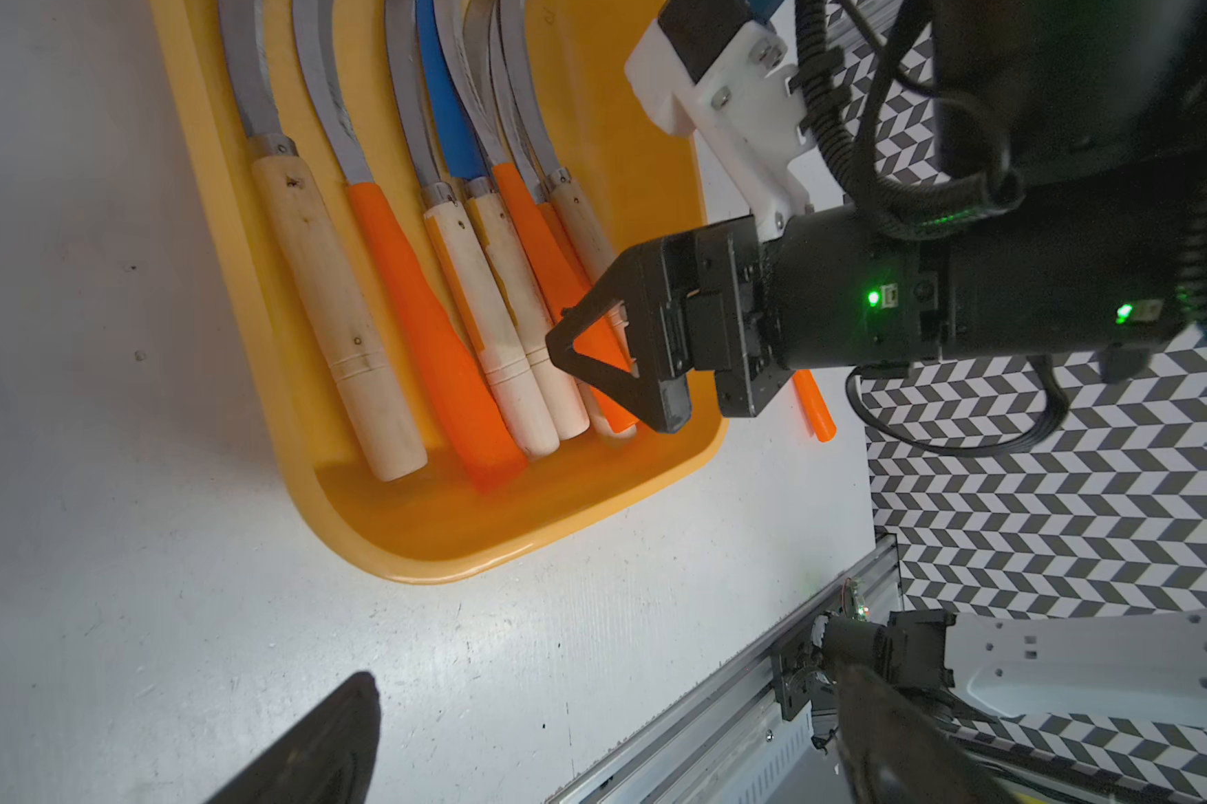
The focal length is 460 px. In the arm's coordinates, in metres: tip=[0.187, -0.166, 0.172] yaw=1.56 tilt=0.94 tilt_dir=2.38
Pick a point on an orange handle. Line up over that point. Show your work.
Orange handle: at (488, 452)
Going straight down, the gripper lands at: (338, 576)
Gap right in the picture ≈ 0.058 m
Gap up in the picture ≈ 0.052 m
Picture right, in the arm's axes = (cos(yaw), sin(yaw)) = (cos(1.56), sin(1.56)) = (0.011, 1.000)
Picture up, in the arm's axes = (-sin(yaw), cos(yaw)) = (-1.000, 0.011)
Move = gap right × picture right + gap up × picture up = 0.058 × (0.011, 1.000) + 0.052 × (-1.000, 0.011) = (-0.051, 0.059) m
New position = tip + move = (0.187, -0.166) + (-0.051, 0.059) = (0.136, -0.107) m
Length of the move = √((-0.051)² + 0.059²) = 0.078 m
Lined up already (within 0.02 m)? 0.078 ≥ 0.02, so no
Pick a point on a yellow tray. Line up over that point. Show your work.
Yellow tray: at (585, 23)
Going straight down, the gripper lands at: (338, 576)
Gap right in the picture ≈ 0.113 m
Gap up in the picture ≈ 0.314 m
Picture right, in the arm's axes = (cos(yaw), sin(yaw)) = (cos(1.56), sin(1.56)) = (0.011, 1.000)
Picture up, in the arm's axes = (-sin(yaw), cos(yaw)) = (-1.000, 0.011)
Move = gap right × picture right + gap up × picture up = 0.113 × (0.011, 1.000) + 0.314 × (-1.000, 0.011) = (-0.313, 0.116) m
New position = tip + move = (0.187, -0.166) + (-0.313, 0.116) = (-0.126, -0.050) m
Length of the move = √((-0.313)² + 0.116²) = 0.334 m
Lined up already (within 0.02 m)? 0.334 ≥ 0.02, so no
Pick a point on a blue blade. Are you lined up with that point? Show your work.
Blue blade: at (461, 152)
Going straight down, the gripper lands at: (338, 576)
Gap right in the picture ≈ 0.038 m
Gap up in the picture ≈ 0.199 m
Picture right, in the arm's axes = (cos(yaw), sin(yaw)) = (cos(1.56), sin(1.56)) = (0.011, 1.000)
Picture up, in the arm's axes = (-sin(yaw), cos(yaw)) = (-1.000, 0.011)
Move = gap right × picture right + gap up × picture up = 0.038 × (0.011, 1.000) + 0.199 × (-1.000, 0.011) = (-0.199, 0.040) m
New position = tip + move = (0.187, -0.166) + (-0.199, 0.040) = (-0.012, -0.126) m
Length of the move = √((-0.199)² + 0.040²) = 0.203 m
Lined up (within 0.02 m)? 0.203 ≥ 0.02, so no
